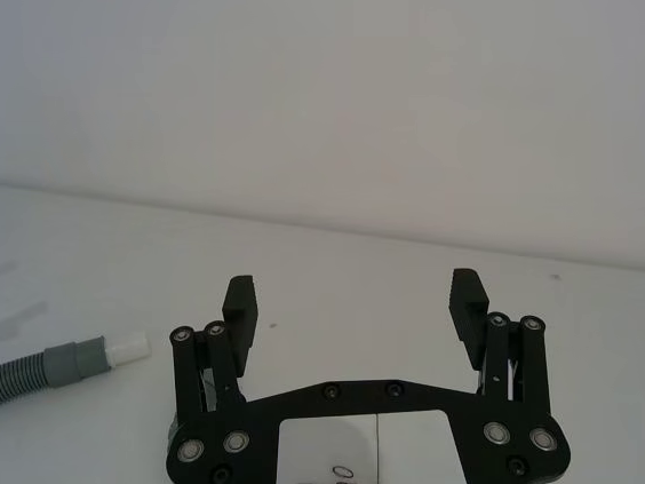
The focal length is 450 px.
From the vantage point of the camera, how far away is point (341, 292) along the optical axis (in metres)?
0.447

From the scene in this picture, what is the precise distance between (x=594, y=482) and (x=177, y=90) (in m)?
0.517

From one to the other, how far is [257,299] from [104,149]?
0.301m

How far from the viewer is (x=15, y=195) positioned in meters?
0.584

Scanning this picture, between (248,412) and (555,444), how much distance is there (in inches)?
2.97

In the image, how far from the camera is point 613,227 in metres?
0.460

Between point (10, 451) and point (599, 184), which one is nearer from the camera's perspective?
point (10, 451)

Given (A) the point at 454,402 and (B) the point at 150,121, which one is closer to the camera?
(A) the point at 454,402

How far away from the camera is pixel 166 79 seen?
0.498m

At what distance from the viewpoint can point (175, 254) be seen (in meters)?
0.489

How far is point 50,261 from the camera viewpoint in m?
0.475

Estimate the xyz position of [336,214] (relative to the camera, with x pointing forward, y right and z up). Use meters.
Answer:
(0.534, 0.017, 0.033)

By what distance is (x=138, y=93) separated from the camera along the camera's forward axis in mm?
515

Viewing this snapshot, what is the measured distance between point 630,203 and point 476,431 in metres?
0.438

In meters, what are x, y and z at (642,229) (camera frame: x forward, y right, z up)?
(0.456, 0.335, 0.013)

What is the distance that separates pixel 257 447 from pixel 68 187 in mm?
602

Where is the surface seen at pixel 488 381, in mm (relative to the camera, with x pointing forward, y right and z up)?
(130, 49, -41)

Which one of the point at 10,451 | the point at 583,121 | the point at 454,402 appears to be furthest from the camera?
the point at 583,121

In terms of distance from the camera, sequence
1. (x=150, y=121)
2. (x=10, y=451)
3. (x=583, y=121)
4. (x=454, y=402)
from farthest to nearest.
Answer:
1. (x=150, y=121)
2. (x=583, y=121)
3. (x=10, y=451)
4. (x=454, y=402)

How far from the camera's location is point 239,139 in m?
0.514

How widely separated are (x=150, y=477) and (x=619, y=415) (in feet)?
1.113

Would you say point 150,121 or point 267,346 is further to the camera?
point 150,121

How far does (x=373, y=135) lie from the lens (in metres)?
0.471
